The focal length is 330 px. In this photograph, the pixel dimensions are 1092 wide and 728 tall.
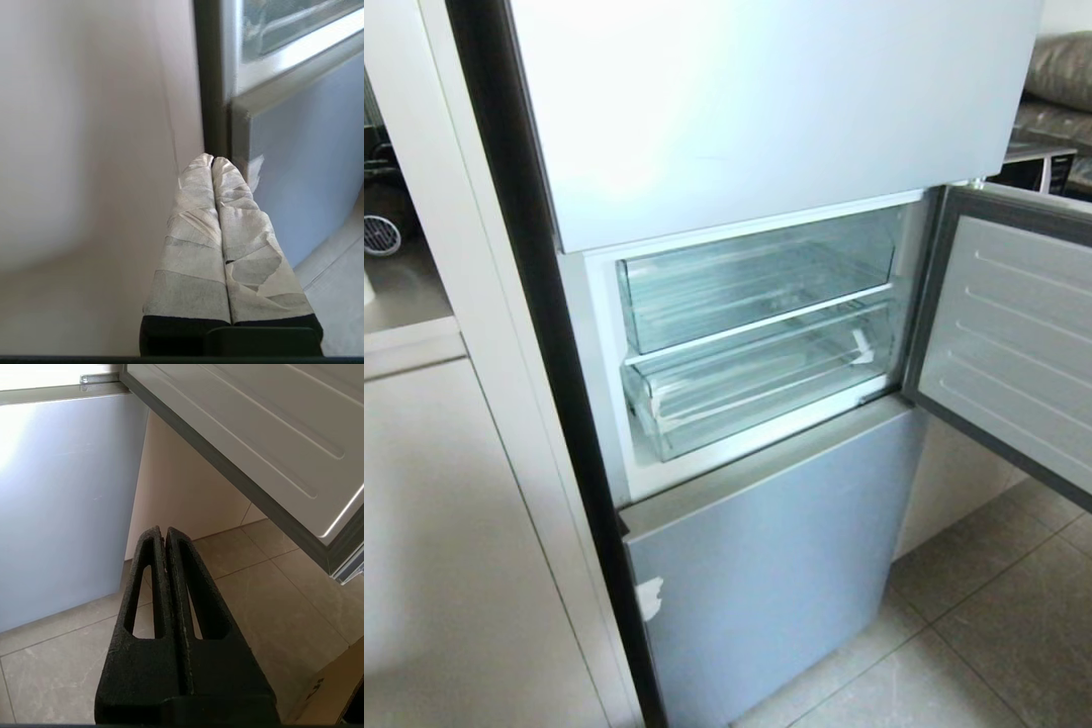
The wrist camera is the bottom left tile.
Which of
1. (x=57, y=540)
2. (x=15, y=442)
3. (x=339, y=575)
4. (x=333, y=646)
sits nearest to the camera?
(x=339, y=575)

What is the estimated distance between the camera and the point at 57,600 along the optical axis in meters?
1.09

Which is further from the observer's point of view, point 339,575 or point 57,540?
point 57,540

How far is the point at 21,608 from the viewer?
1.02m

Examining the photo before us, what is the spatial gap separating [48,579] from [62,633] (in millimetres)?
240

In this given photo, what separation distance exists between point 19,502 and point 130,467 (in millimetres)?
300

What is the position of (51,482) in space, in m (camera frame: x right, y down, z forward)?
(-0.313, -0.153, 0.765)

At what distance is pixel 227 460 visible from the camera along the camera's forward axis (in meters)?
0.55

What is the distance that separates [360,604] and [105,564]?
1104 millimetres

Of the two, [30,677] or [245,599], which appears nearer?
[30,677]

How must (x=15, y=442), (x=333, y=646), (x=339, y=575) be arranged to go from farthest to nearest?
(x=333, y=646) → (x=15, y=442) → (x=339, y=575)

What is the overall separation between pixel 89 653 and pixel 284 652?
71.4 centimetres

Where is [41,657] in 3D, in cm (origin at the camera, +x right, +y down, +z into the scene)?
(-46.7, 37.1, 105.6)

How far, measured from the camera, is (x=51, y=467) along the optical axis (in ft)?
2.42

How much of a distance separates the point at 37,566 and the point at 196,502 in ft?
2.16

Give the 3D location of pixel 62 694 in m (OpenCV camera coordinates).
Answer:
(-0.376, 0.469, 1.005)

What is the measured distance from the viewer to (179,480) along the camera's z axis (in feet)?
3.83

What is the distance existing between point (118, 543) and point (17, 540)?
13.13 inches

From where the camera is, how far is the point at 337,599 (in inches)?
59.36

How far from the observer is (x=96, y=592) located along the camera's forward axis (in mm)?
1198

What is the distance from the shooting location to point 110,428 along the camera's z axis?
2.516 feet

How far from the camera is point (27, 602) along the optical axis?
1.01 metres

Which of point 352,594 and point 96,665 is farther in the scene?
point 352,594
